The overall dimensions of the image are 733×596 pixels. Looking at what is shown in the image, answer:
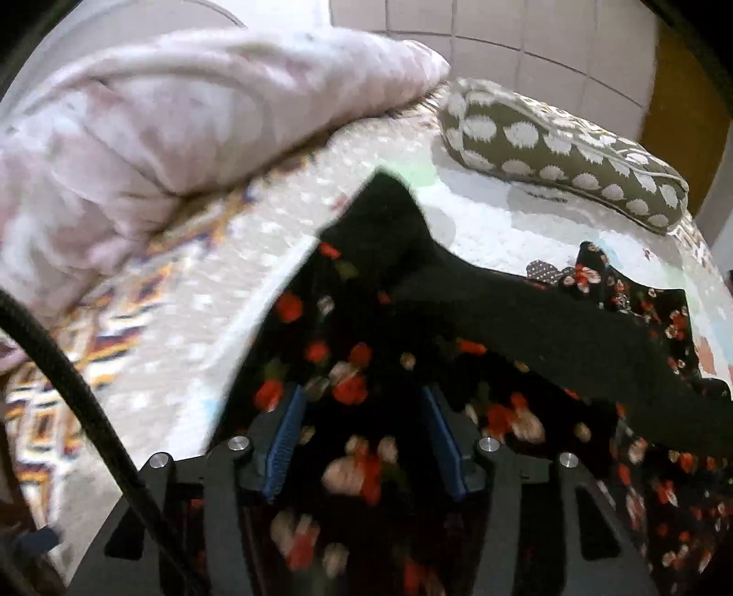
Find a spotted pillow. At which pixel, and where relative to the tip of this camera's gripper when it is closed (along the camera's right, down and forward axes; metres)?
(564, 156), offset (0.253, -0.237, 0.114)

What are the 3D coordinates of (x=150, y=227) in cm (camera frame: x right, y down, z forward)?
(-27.4, -11.4, 27.5)

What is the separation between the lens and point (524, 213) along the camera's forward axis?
0.841 feet

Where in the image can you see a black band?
[527,321]

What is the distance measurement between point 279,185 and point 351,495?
317mm

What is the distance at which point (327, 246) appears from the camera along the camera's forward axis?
0.526ft

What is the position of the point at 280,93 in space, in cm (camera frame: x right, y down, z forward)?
(-10.2, -27.7, 25.9)

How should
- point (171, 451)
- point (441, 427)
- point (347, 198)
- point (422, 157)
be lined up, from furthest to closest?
point (422, 157) > point (347, 198) > point (171, 451) > point (441, 427)

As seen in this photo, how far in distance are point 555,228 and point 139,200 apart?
0.474m

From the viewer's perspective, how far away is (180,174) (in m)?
0.255

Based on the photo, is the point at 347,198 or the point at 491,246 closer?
the point at 491,246

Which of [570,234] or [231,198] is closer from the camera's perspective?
[570,234]

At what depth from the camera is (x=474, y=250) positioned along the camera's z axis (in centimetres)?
22.4

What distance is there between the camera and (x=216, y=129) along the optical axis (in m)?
0.240

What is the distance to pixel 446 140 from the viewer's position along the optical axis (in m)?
0.347

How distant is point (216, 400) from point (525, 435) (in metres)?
0.173

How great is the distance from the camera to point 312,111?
1.050 ft

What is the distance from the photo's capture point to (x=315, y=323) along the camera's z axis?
0.478 ft

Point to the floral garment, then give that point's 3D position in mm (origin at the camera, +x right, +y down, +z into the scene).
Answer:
[348, 394], at (-6, 38, 131)

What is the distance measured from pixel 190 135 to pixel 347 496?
352mm
